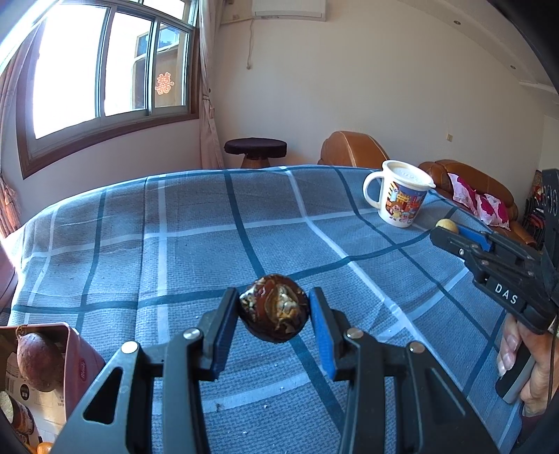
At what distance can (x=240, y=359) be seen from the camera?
14.2cm

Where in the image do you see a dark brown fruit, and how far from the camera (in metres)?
[274, 310], 0.104 metres

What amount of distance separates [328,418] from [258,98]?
8.273ft

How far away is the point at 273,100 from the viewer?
6.489 ft

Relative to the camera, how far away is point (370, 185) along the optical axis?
1.178 ft

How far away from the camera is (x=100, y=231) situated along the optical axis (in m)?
0.228

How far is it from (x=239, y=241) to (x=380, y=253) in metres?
0.191

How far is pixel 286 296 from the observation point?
109 millimetres

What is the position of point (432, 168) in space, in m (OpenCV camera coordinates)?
(1.775, -0.790, 1.811)

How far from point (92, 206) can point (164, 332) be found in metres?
0.243

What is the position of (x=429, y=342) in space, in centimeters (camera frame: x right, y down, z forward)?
(14.6, 9.8, 14.3)

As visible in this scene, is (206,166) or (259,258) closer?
(259,258)

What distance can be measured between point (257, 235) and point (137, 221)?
17.2cm

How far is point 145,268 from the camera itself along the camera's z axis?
21.0cm

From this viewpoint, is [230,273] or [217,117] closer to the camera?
[230,273]

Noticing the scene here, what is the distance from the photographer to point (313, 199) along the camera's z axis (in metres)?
0.344

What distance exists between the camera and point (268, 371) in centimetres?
13.7

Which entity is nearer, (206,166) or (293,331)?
(293,331)
